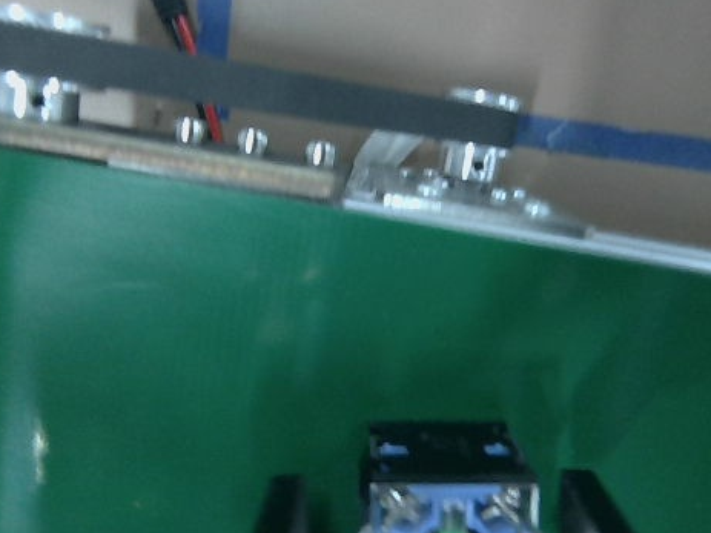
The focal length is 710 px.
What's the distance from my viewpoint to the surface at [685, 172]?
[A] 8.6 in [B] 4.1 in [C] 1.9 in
[A]
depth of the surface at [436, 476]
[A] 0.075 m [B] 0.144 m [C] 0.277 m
[B]
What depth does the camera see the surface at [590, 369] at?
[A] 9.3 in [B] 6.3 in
[B]
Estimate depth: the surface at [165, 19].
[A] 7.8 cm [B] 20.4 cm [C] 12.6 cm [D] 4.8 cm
[B]
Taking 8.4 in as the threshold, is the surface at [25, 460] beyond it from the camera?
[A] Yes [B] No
[B]
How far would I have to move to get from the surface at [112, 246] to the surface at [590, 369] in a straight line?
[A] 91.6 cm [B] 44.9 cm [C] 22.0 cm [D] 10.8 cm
[D]
